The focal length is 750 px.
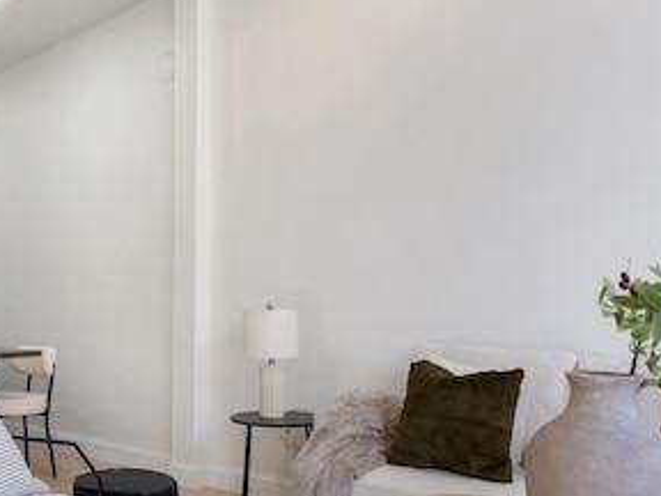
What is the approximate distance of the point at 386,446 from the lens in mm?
2890

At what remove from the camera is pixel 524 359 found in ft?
9.68

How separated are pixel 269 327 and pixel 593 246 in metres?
1.31

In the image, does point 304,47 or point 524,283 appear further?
point 304,47

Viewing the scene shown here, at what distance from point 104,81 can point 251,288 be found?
1.89 metres

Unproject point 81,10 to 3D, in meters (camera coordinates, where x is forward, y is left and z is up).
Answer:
(4.68, 1.57, 1.50)

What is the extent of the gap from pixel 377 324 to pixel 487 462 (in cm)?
101

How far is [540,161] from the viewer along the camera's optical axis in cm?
320

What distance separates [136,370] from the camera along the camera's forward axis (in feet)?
14.6

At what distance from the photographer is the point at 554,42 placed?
322 cm

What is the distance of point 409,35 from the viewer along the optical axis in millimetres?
3575

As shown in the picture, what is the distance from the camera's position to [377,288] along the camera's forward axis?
3542 mm

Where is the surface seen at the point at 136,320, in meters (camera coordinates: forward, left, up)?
(4.49, 1.20, -0.44)

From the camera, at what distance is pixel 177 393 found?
13.4 ft

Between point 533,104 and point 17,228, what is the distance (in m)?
3.79

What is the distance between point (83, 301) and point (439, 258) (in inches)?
101

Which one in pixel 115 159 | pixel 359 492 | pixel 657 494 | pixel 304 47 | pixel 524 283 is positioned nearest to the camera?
pixel 657 494

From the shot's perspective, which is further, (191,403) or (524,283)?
(191,403)

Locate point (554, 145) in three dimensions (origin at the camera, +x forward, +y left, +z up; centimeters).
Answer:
(318, -82, 37)

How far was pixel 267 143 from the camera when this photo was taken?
3.98 meters

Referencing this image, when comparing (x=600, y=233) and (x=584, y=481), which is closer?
(x=584, y=481)

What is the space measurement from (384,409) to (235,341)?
4.06 feet

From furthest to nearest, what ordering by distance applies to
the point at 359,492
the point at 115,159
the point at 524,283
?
the point at 115,159
the point at 524,283
the point at 359,492
